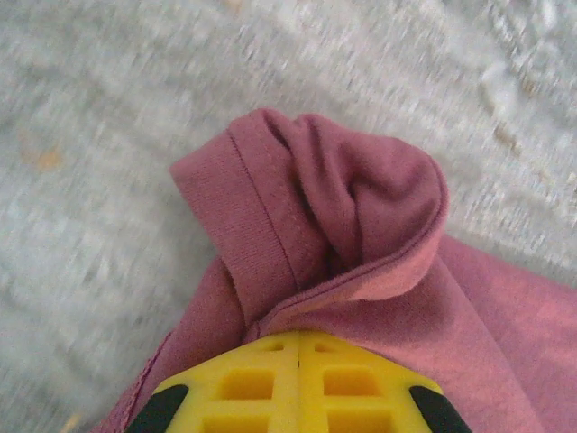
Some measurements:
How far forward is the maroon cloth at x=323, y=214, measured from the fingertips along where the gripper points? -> 1 cm
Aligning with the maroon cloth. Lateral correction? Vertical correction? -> Right: 1 cm and up: 3 cm
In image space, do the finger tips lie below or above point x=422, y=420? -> Above
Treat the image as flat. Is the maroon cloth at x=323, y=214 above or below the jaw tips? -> Above
